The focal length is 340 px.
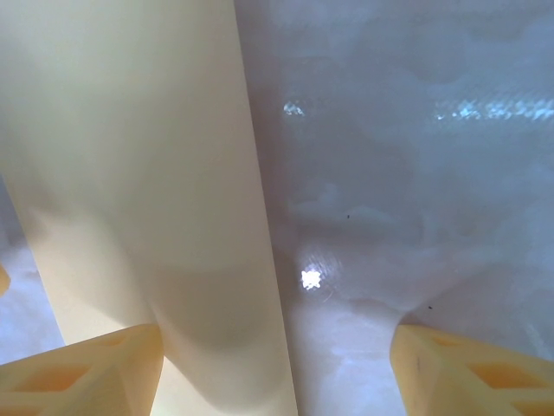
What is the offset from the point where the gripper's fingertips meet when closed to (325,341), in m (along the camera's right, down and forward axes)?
(0.013, 0.002, 0.004)

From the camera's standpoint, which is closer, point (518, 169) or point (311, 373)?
point (518, 169)

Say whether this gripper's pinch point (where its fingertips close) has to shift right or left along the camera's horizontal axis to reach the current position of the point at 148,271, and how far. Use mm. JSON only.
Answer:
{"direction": "left", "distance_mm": 35}

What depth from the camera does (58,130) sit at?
0.282 feet

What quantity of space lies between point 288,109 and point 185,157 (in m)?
0.026

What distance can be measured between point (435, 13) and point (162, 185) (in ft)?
0.225

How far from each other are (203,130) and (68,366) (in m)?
0.057

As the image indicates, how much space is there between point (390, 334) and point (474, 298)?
2.3 cm

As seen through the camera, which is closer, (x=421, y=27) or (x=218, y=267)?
(x=421, y=27)

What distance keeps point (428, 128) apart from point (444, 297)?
0.042 metres

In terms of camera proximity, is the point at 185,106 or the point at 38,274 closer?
the point at 185,106

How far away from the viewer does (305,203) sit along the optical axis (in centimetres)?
8.4

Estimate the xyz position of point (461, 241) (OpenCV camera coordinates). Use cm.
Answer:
(4.3, 0.7, 7.9)

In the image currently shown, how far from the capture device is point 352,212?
0.270ft

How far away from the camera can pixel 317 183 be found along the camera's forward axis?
8.2cm

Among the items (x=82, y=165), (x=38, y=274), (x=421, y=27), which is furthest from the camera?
(x=38, y=274)

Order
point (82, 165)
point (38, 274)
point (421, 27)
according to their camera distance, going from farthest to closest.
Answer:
point (38, 274) → point (82, 165) → point (421, 27)

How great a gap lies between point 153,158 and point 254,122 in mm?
25

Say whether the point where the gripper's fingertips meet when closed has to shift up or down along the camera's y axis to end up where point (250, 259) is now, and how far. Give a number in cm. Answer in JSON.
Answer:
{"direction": "up", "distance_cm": 2.3}

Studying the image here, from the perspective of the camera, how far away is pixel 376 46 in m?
0.069

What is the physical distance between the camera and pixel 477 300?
0.271 ft

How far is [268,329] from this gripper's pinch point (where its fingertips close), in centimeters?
0.5

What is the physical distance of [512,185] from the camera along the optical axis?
0.072 meters

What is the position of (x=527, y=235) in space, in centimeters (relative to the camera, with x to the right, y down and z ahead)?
(5.6, 0.5, 7.5)

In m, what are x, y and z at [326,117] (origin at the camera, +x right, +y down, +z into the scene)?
(0.011, -0.021, 0.076)

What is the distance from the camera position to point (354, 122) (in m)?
0.075

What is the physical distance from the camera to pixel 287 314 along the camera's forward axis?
0.317ft
